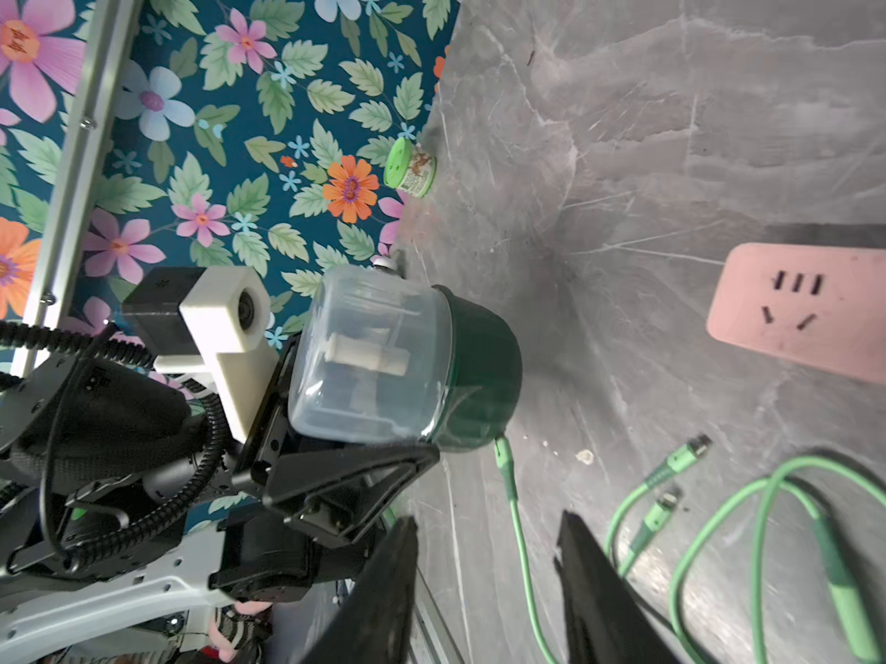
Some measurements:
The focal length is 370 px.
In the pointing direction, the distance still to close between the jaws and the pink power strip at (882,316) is 5.8 centimetres.
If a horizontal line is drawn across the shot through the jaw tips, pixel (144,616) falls below it.
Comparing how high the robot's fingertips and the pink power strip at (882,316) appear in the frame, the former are lower.
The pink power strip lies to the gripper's right.
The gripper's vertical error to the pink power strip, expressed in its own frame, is 3.0 centimetres up.
